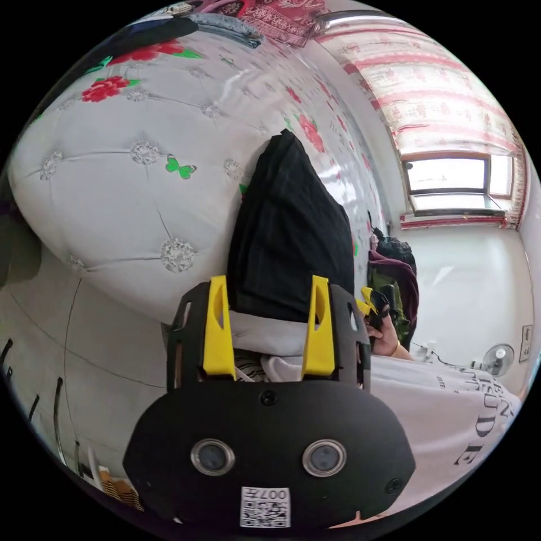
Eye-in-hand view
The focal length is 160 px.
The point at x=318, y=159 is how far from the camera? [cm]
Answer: 40.9cm
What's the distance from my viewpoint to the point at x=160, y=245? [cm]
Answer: 13.5cm
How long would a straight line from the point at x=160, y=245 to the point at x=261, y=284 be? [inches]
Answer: 4.6in
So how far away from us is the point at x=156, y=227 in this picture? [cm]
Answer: 13.1cm
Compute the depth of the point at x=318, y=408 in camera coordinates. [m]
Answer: 0.042m
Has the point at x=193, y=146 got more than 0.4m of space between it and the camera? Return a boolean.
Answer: False
